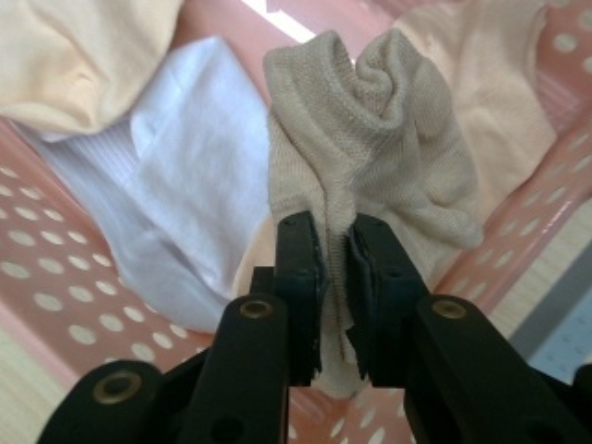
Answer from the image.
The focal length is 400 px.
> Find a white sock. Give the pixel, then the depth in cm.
(184,176), 16 cm
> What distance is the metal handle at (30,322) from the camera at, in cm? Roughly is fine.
metal handle not visible
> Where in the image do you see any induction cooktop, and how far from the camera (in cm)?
not in this picture
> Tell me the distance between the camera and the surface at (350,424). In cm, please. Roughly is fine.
15 cm
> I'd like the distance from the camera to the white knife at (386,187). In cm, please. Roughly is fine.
can't see any white knife
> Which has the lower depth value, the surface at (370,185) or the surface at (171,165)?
the surface at (370,185)
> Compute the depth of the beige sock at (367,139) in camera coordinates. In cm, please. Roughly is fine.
10 cm
